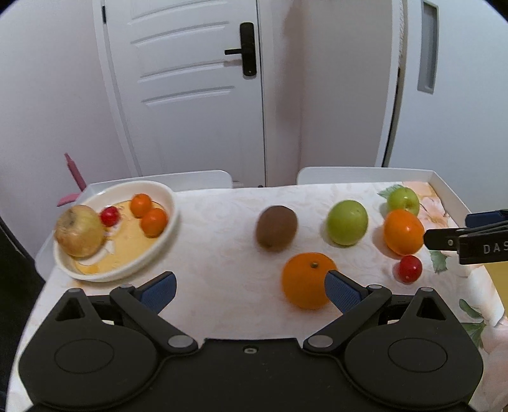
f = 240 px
1. A hand reaching in from which edge of the photo is less likely to knock the cherry tomato seen at (410, 266), right or left?
left
2. From this camera angle, which side of the cherry tomato seen at (410, 266) should you avoid searching to find the kiwi: left or right?
right
3. Suppose the picture is rotated 270 degrees counterclockwise. Is the green apple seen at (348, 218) then in the bottom or top half?
bottom
4. Which vertical rule-of-thirds line is the green apple farther from: left or right?
left
